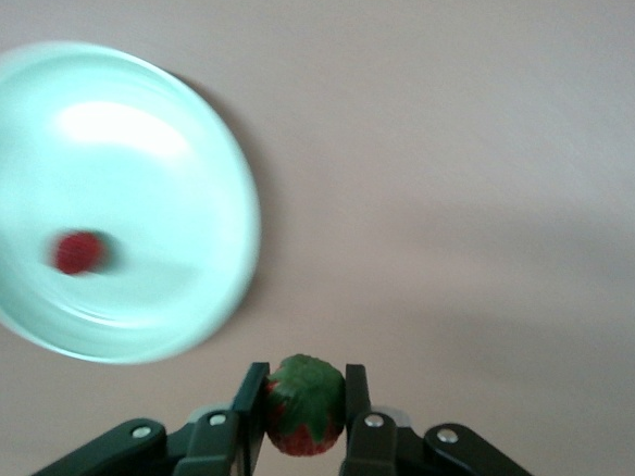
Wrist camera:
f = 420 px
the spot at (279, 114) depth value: 26.8 cm
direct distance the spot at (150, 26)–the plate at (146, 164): 8.4 cm
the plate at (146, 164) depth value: 27.6 cm
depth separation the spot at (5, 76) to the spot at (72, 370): 5.9 cm
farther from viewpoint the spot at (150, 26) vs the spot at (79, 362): The spot at (79, 362)
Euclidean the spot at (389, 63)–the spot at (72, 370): 31.0 cm
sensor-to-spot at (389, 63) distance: 25.8 cm
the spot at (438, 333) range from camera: 28.9 cm
